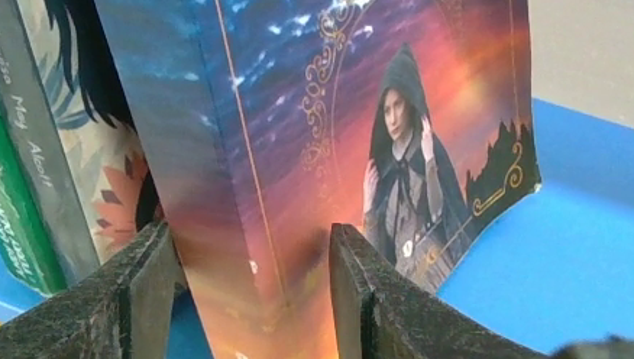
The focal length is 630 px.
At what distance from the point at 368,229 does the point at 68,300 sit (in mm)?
91

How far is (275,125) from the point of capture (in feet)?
0.432

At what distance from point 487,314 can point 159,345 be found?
0.429ft

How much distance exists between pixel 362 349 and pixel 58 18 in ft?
0.299

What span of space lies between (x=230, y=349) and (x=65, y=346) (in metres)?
0.083

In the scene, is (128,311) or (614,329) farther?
(614,329)

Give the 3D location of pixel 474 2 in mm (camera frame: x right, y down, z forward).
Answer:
(49, -56, 198)

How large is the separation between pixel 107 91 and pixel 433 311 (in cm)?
9.3

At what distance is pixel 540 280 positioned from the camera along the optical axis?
23.5cm

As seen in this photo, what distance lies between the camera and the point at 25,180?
15.9cm

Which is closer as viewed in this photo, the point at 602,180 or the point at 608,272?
the point at 608,272

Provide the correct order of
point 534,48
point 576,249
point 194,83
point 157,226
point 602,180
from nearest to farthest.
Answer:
point 194,83
point 157,226
point 576,249
point 602,180
point 534,48

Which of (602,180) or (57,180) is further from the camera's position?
(602,180)

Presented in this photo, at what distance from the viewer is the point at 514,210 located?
0.846ft

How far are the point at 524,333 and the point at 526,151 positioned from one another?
0.068 m

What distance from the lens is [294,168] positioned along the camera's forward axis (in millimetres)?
140

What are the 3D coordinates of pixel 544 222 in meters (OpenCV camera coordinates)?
(0.091, 0.017, 0.257)

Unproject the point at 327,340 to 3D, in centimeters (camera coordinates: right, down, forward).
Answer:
(0.2, 4.1, 16.0)

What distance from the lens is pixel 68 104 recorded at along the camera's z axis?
0.447 ft

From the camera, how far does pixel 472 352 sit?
75mm

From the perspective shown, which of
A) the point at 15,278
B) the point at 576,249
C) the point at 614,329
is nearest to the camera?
the point at 15,278

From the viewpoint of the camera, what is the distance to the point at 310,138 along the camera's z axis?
0.469 ft

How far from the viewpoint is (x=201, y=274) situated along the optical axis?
145mm
